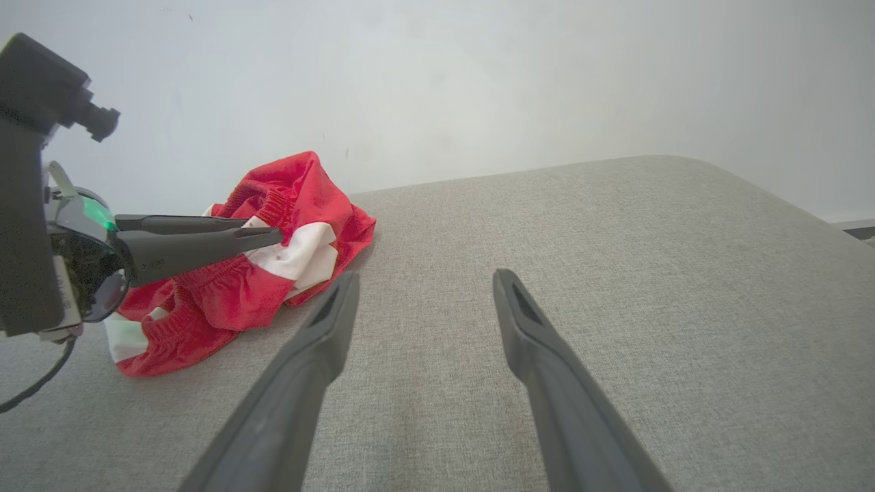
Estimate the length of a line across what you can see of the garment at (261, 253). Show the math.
Real size ≈ 17.6 cm
Edge pixels: (126, 374), (336, 186)
Apparent size = √((336 − 126)² + (374 − 186)²) = 282 px
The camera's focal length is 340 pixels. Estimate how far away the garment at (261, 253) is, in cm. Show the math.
Depth = focal length × real size / apparent size = 340 × 17.6 / 282 = 21.2 cm
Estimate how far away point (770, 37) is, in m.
0.491
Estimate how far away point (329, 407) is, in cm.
17.4
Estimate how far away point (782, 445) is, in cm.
13.2
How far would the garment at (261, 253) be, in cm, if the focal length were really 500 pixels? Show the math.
Depth = focal length × real size / apparent size = 500 × 17.6 / 282 = 31.2 cm
